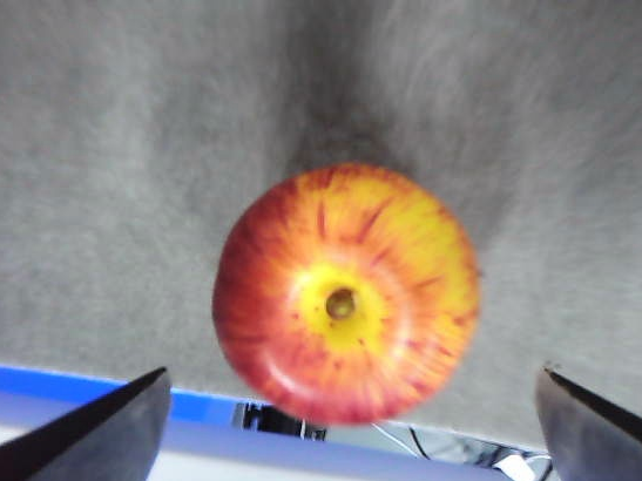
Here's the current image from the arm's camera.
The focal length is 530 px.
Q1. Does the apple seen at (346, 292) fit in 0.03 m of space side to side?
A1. No.

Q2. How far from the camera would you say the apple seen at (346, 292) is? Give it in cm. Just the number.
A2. 13.0

